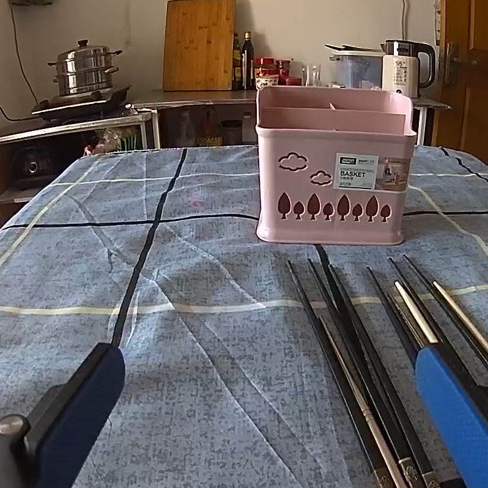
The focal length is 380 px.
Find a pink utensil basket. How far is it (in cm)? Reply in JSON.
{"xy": [336, 149], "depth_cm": 31.5}
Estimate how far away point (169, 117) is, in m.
1.499
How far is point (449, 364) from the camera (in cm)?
9.0
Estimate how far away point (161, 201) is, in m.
0.429
